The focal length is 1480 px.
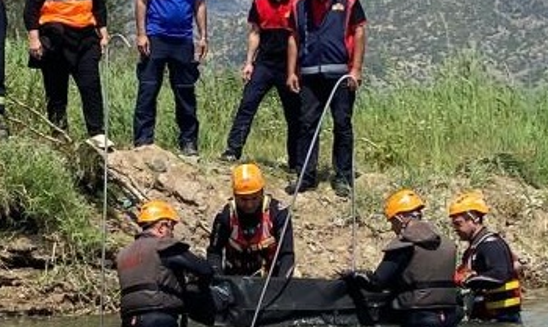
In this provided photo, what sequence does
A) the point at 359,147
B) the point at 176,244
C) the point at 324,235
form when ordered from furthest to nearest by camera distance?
the point at 359,147, the point at 324,235, the point at 176,244

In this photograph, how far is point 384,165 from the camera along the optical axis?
18.1 metres

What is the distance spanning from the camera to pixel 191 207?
1484 cm

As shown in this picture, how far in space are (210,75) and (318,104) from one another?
5005 mm

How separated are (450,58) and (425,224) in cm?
802

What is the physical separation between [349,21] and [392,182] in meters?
2.50

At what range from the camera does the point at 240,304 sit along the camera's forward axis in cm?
1231

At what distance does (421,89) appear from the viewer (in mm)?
19938

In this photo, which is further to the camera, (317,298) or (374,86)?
(374,86)

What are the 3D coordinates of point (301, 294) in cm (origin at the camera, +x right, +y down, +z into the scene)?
(23, 109, 1243)

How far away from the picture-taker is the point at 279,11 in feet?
50.8

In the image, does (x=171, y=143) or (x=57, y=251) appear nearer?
(x=57, y=251)

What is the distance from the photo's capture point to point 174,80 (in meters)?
15.4

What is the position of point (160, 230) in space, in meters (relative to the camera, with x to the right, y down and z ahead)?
(-0.93, 0.55, 12.12)

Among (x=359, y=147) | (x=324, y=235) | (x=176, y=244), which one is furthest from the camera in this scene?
(x=359, y=147)

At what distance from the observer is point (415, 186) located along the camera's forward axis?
17.0m

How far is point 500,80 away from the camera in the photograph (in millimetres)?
20757

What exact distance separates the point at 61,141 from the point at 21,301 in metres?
2.13

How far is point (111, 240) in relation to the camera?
14.1 meters

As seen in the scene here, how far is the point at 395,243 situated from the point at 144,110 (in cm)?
396

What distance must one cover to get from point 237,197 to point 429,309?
186 cm

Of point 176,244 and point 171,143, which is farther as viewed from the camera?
point 171,143

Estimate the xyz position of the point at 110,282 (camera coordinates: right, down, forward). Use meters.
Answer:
(-1.53, 1.11, 13.80)
